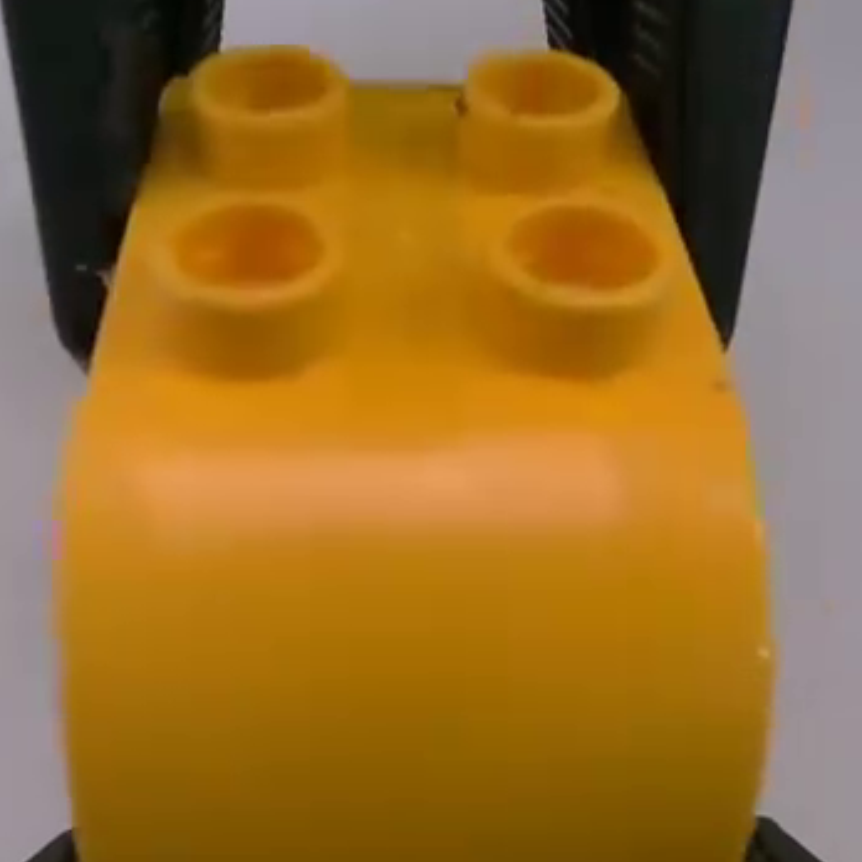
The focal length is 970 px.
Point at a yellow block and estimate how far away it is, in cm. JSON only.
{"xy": [414, 625], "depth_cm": 4.6}
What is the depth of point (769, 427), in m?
0.148
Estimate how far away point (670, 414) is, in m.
0.048
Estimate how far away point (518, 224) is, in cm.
5.2
